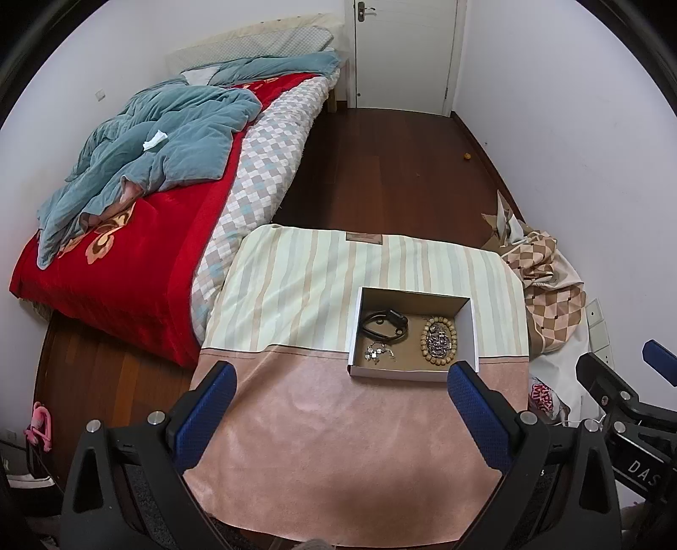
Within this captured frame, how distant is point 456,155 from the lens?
4.844ft

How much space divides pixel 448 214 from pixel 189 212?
1.130 m

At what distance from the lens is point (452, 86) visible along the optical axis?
5.141 feet

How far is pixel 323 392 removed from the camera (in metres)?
0.368

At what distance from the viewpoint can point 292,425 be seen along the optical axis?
342mm

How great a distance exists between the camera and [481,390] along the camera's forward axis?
8.4 cm

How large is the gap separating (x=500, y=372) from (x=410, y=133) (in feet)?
5.962

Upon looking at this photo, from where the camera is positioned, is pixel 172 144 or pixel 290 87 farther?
pixel 290 87

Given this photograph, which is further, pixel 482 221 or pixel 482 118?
pixel 482 118

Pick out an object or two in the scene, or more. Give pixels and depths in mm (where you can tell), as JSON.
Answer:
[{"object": "wooden bead bracelet", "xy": [438, 340]}, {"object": "shallow cardboard box", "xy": [413, 369]}, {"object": "cloth-covered worktop", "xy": [338, 444], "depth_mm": 327}, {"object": "black band", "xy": [384, 323]}]

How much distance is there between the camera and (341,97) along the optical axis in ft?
5.938

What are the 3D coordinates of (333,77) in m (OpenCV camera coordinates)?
(-0.044, -1.322, 1.242)

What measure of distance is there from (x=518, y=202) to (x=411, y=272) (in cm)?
110.6

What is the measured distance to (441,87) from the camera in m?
1.597

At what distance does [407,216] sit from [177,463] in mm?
1235

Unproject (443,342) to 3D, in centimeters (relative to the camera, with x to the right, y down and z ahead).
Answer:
(17.0, 9.1, 39.5)

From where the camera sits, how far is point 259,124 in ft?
2.456

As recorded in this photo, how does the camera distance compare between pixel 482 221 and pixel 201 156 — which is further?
pixel 482 221
